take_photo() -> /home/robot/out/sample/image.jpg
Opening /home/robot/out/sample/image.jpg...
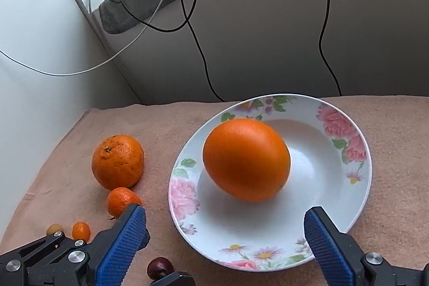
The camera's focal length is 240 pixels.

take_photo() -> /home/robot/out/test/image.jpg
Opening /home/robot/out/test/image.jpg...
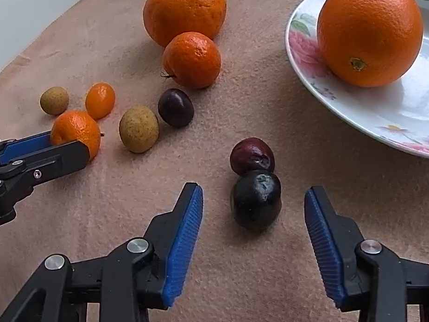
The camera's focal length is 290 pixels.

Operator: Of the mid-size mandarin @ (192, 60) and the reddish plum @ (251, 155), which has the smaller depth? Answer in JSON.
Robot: {"answer": "reddish plum"}
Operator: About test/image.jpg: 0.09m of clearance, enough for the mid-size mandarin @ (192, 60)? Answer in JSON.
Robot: {"answer": true}
